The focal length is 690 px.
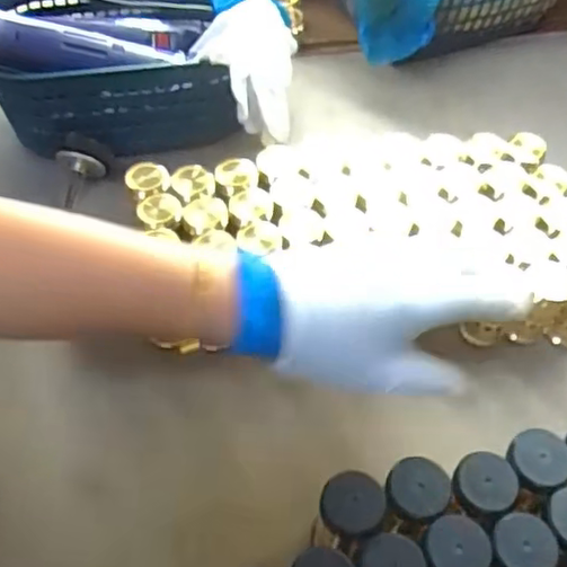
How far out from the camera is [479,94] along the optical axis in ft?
2.155

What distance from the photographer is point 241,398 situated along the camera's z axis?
47.9 centimetres

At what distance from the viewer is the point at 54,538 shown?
0.420m

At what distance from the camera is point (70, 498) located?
17.01 inches

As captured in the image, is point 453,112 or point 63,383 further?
point 453,112

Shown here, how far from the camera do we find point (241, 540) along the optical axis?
430mm

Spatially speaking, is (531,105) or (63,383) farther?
(531,105)

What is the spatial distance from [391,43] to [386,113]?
63 mm

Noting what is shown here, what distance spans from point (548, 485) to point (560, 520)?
19mm

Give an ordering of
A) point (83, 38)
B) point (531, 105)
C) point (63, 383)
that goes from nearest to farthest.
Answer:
point (63, 383), point (83, 38), point (531, 105)

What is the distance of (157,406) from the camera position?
0.473 m

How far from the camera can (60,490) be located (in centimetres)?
43.4

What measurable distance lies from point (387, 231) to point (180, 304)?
0.185 metres

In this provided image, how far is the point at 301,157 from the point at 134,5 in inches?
8.63

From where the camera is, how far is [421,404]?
475 millimetres

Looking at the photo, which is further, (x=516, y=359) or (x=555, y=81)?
(x=555, y=81)

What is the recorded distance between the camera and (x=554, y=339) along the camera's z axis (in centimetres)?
51.4

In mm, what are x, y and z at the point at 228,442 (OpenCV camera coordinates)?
(-37, 108, 466)

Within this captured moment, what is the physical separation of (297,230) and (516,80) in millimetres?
321

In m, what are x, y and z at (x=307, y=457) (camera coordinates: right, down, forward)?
(0.016, 0.116, 0.459)

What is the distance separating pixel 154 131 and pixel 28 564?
0.339m

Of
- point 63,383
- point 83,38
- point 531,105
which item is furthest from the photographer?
point 531,105

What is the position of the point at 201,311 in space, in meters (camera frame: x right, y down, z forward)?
(-0.044, 0.015, 0.366)
